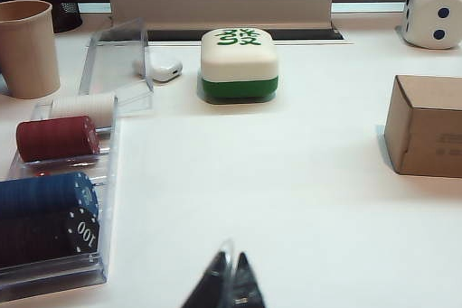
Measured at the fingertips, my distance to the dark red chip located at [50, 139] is 0.292 m.
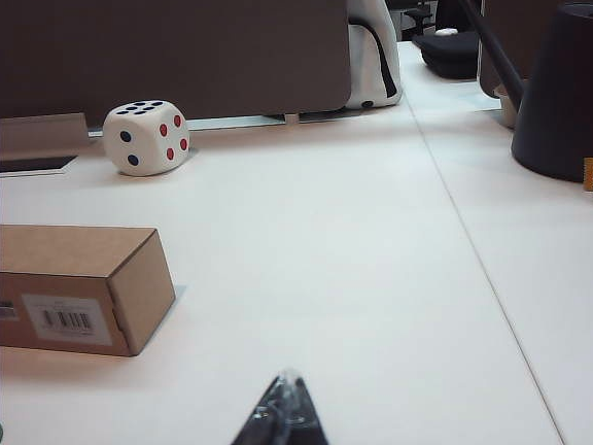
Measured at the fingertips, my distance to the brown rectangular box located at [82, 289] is 0.265 m.
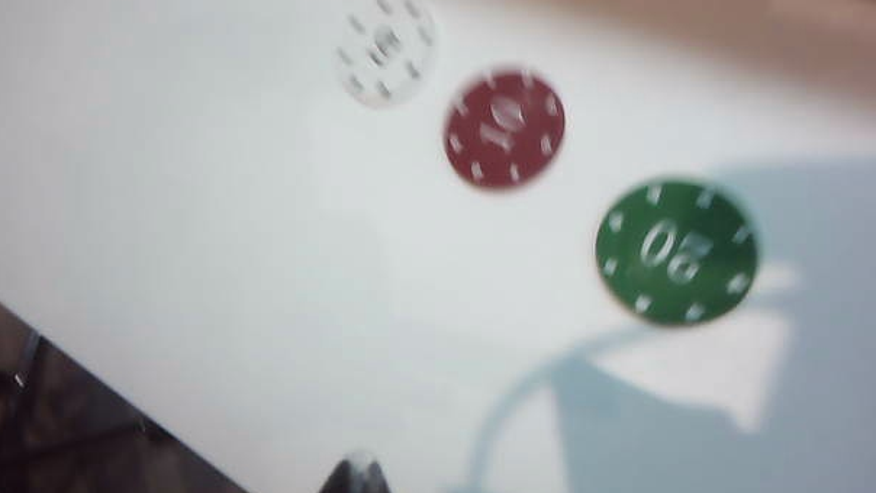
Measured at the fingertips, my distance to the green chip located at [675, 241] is 0.112 m.
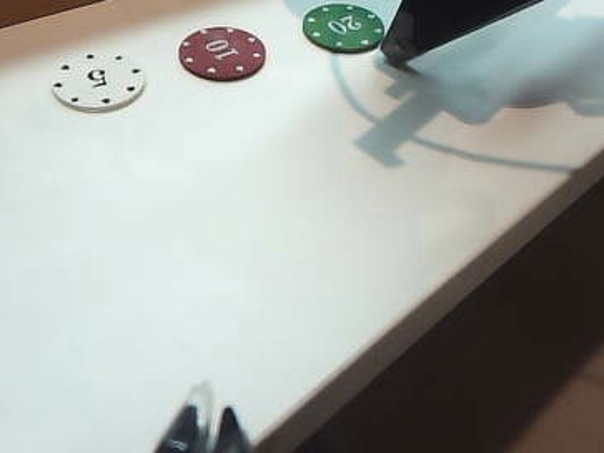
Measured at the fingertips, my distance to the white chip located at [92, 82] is 0.235 m.
